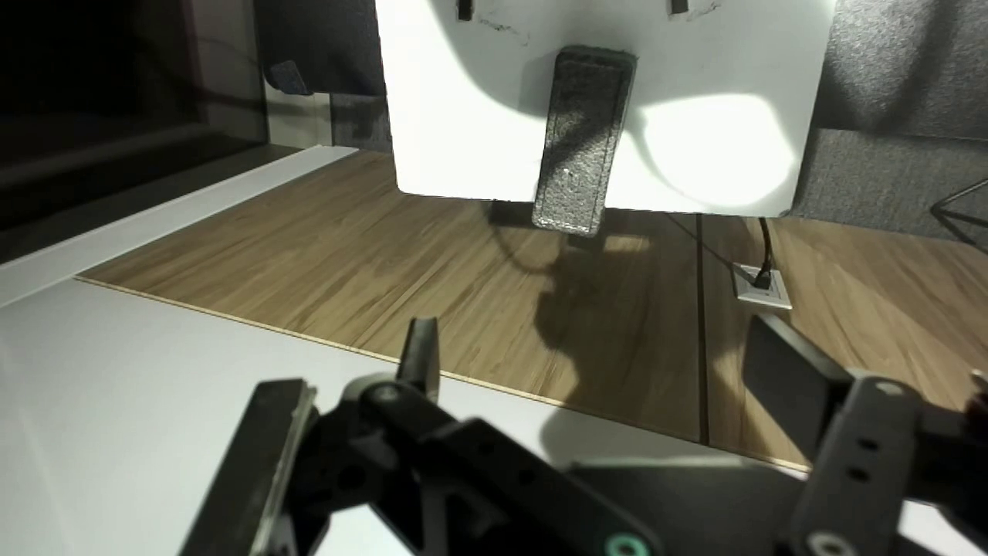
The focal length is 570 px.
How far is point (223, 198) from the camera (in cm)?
117.9
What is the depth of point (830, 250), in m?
1.12
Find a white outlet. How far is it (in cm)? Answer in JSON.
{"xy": [775, 296], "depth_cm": 92.4}
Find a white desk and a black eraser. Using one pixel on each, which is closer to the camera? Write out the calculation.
White desk: pixel (134, 412), depth ≈ 60.3 cm
Black eraser: pixel (583, 139), depth ≈ 38.6 cm
Comparison: 38.6 < 60.3
Answer: black eraser
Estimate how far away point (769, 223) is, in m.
1.23
